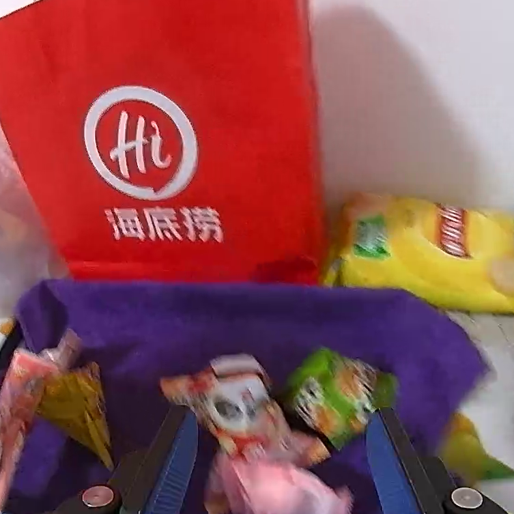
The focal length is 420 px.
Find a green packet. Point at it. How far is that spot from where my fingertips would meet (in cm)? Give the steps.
Where the fingertips would meet: at (285, 425), depth ~ 12.9 cm
Green packet: at (332, 394), depth ~ 23.9 cm
Forward = object depth - fingertip depth = 23.9 - 12.9 = 11.0 cm
Right of the fingertips ~ 2.8 cm
Down from the fingertips ~ 1.3 cm
Straight-line distance = sqrt(forward**2 + right**2 + down**2) = sqrt(11.0**2 + 2.8**2 + 1.3**2) = 11.4 cm
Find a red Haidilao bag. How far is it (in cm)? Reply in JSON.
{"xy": [154, 95], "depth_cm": 22.1}
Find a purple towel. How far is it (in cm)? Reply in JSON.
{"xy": [143, 333], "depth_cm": 33.7}
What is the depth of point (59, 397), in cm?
24.3
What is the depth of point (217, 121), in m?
0.23
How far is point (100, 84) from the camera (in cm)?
21.7
